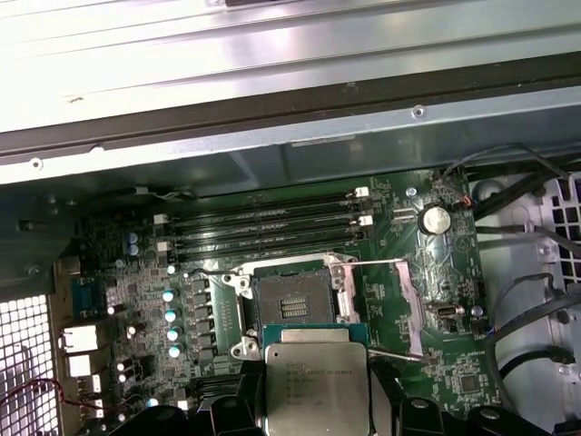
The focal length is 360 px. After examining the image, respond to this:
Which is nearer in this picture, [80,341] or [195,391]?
[80,341]

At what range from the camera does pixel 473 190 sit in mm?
287

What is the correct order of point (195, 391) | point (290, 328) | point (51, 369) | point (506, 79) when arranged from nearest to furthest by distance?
1. point (506, 79)
2. point (290, 328)
3. point (51, 369)
4. point (195, 391)

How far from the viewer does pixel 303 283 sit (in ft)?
0.878

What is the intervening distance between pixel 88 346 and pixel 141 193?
4.46 inches

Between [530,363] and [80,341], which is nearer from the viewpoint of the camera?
[80,341]

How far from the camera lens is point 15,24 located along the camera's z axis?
31.1 centimetres

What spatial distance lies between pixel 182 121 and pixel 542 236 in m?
0.285

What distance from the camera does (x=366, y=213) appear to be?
0.865ft

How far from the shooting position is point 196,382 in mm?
269

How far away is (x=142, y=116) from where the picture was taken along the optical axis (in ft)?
0.423

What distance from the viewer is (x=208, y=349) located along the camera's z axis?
0.874 ft

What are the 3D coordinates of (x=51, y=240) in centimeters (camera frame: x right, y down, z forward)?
(-14.6, 1.1, 21.6)

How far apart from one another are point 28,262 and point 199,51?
208 millimetres

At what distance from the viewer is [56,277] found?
24.9 cm

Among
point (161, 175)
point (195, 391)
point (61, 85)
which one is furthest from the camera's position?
point (61, 85)

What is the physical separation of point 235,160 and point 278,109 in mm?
60

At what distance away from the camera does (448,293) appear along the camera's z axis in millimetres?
267

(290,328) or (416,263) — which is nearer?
(290,328)

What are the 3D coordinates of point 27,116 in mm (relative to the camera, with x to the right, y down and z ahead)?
(-225, -91, 304)

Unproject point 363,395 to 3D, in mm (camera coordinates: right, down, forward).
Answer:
(28, 66, 137)

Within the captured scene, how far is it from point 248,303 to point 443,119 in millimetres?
194

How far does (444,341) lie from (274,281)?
13.4 centimetres
